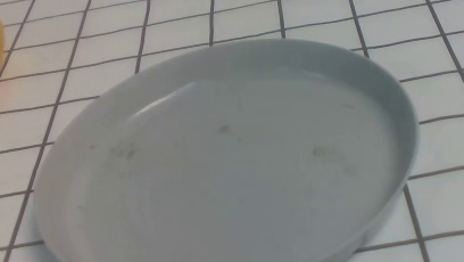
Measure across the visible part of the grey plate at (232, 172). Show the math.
Real span ≈ 19.3 cm
Edge pixels: (38, 227), (415, 124)
Apparent span = √((415 - 38)² + (227 - 124)²) = 391 px
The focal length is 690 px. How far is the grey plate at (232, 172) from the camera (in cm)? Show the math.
Depth = focal length · real span / apparent span = 690 · 19.3 / 391 = 34.1 cm
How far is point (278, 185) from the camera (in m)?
0.355
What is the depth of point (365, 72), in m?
0.393
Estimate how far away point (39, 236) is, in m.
0.364
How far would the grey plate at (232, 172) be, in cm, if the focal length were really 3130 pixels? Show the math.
Depth = focal length · real span / apparent span = 3130 · 19.3 / 391 = 154.5 cm
